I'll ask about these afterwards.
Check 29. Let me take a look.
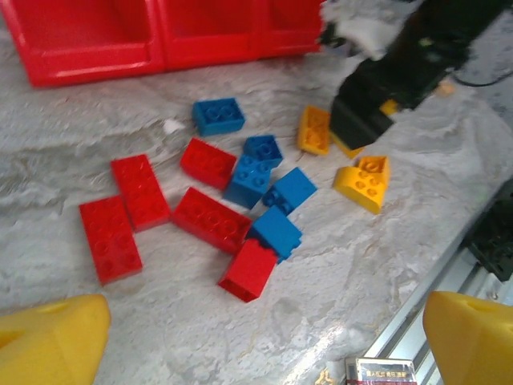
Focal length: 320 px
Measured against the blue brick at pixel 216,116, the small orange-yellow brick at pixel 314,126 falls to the right in the image.
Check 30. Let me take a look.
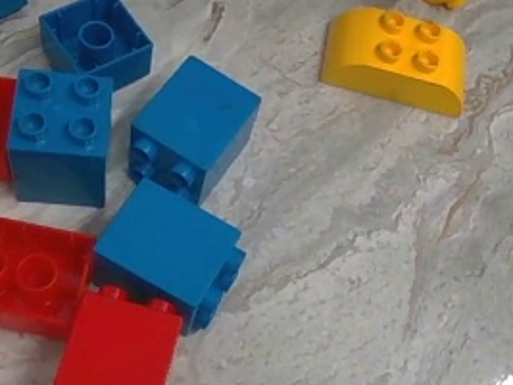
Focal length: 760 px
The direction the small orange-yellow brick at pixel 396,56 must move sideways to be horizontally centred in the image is left.
